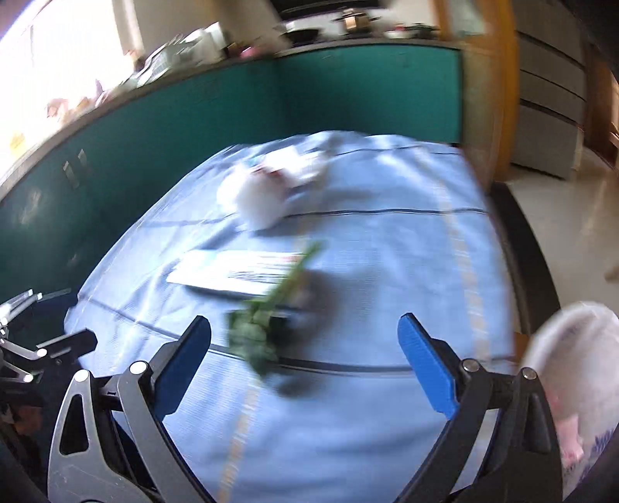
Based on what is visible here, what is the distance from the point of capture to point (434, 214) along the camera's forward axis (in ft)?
0.751

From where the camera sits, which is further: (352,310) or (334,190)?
(334,190)

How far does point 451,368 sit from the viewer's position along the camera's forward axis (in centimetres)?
6.5

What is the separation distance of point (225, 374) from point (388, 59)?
1.718 metres

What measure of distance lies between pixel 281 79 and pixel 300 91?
170 millimetres

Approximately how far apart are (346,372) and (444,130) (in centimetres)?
177.0

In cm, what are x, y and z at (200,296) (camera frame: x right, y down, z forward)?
(-10.2, 4.4, 21.1)

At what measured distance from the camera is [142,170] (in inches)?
25.69

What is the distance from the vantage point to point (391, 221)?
233 millimetres

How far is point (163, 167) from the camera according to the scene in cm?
74.2

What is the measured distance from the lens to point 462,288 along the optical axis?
16.3 cm

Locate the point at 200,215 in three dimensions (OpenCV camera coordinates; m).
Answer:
(-0.155, -0.052, 0.324)

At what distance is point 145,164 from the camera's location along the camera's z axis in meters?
0.662

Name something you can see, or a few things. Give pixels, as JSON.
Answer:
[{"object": "lined bin", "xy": [580, 372]}]

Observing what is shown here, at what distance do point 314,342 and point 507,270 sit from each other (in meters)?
0.186

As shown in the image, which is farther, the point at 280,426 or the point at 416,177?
the point at 416,177

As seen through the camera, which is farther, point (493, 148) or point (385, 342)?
point (493, 148)

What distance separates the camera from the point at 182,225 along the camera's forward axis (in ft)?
1.041
